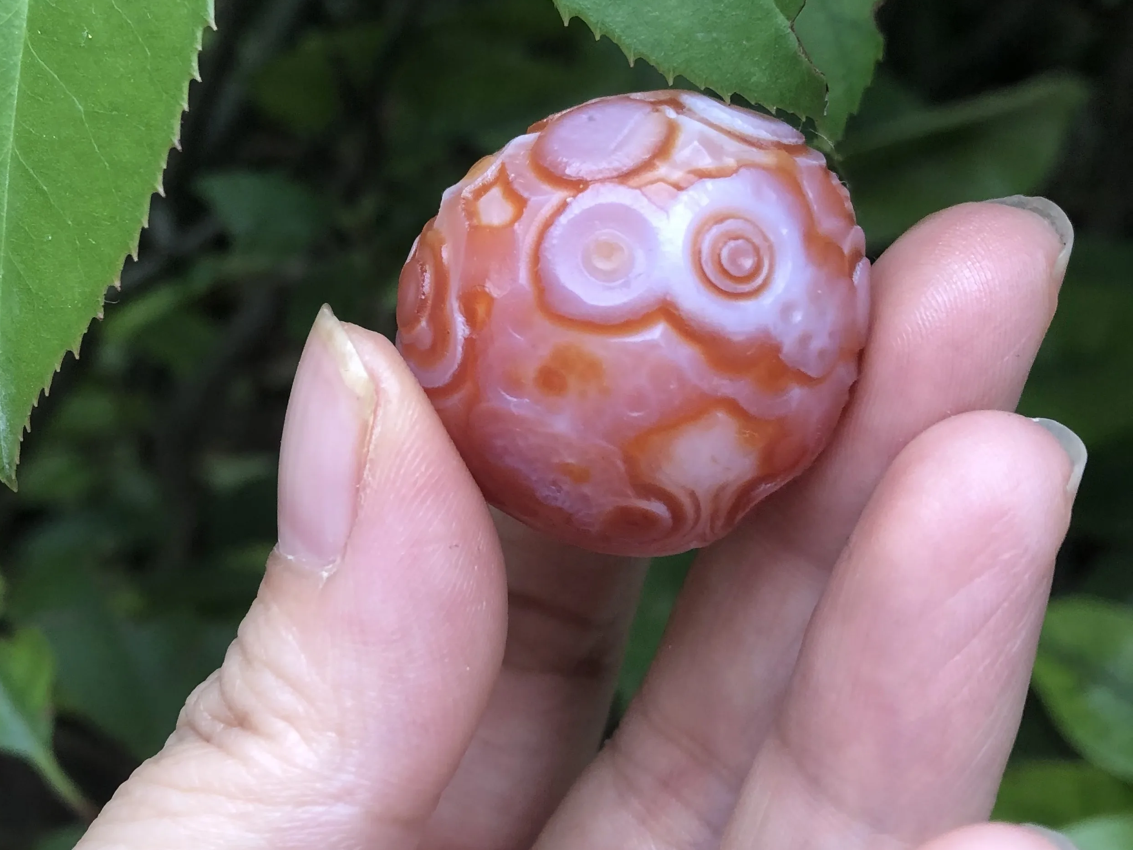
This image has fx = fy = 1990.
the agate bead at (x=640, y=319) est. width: 28 mm
